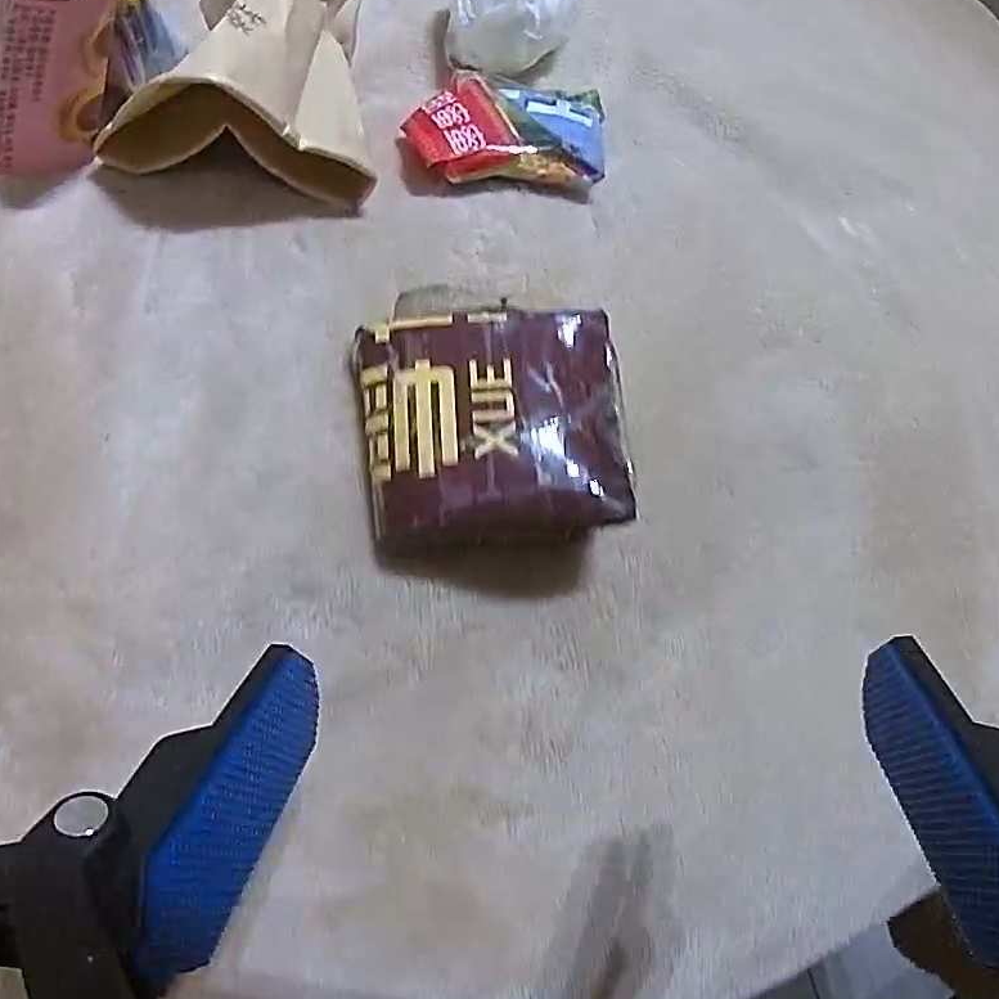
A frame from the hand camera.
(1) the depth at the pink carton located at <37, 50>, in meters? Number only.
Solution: 0.131
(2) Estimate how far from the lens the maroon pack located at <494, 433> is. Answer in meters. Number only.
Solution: 0.161
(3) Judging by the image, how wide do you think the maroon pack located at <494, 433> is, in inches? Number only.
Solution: 2.3
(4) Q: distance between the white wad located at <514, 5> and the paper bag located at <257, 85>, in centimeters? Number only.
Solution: 11.3
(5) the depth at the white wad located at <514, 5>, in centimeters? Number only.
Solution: 23.5
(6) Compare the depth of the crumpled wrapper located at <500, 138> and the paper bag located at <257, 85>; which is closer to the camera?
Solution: paper bag
